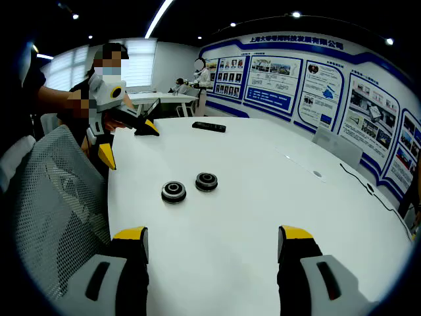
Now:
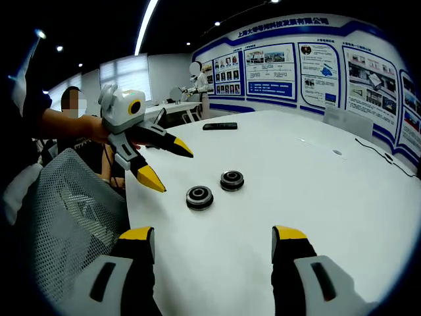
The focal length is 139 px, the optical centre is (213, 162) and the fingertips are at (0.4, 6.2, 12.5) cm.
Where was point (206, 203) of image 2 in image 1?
[178, 198]
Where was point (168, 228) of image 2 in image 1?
[141, 217]
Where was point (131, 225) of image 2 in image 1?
[109, 208]
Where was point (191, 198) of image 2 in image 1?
[166, 191]
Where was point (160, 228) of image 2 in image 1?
[135, 216]
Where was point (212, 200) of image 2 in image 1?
[184, 196]
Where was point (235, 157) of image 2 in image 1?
[217, 160]
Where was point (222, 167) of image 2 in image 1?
[200, 167]
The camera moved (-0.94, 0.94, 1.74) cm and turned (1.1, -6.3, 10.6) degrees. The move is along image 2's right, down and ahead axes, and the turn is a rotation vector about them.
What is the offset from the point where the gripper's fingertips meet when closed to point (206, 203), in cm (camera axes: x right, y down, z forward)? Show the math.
In image 1: (178, 198)
Lens distortion: small
With the camera's turn undone = (178, 198) rotated by (-1.1, 6.3, -10.6) degrees = (201, 205)
Disparity in x = 201 - 206 = -5 px, too small to triangulate
Depth: about 20.5 cm
Right of the camera = (x - centre x) * depth / focal length = (206 - 213) * 20.5 / 139 = -1.0 cm
Down from the camera = (y - centre y) * depth / focal length = (203 - 162) * 20.5 / 139 = 6.0 cm
Offset = (right, down, depth) - fingertips = (-1.0, 6.0, 20.5) - (0.4, 6.2, 12.5) = (-1.4, -0.2, 8.0) cm
Between the fingers? no
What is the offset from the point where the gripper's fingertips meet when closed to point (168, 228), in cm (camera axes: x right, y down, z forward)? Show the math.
In image 1: (141, 217)
Lens distortion: too large to triangulate
Depth: about 18.1 cm
Right of the camera: about -6.6 cm
Down from the camera: about 9.7 cm
Offset = (right, down, depth) - fingertips = (-6.6, 9.7, 18.1) - (0.4, 6.2, 12.5) = (-7.0, 3.5, 5.6) cm
Between the fingers? no
